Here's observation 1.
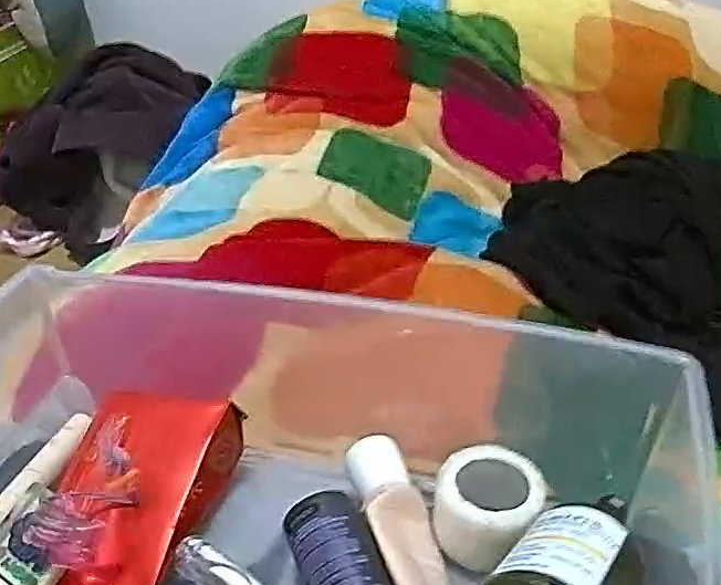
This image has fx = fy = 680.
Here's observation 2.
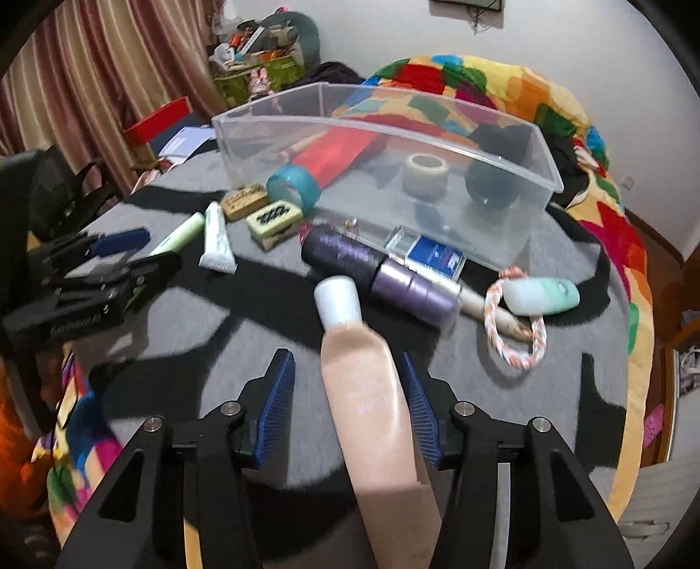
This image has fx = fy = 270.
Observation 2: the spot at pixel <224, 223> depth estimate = 0.186 metres
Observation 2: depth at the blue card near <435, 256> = 0.156 metres
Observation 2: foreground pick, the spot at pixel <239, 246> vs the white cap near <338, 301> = the white cap near <338, 301>
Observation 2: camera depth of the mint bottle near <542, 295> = 0.126 metres
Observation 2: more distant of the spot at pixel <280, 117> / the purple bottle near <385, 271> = the spot at pixel <280, 117>
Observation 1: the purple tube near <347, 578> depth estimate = 0.182 metres
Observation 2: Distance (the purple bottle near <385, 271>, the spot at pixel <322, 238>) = 0.037 metres
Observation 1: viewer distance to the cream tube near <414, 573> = 0.187 metres
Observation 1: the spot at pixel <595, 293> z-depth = 0.494 metres
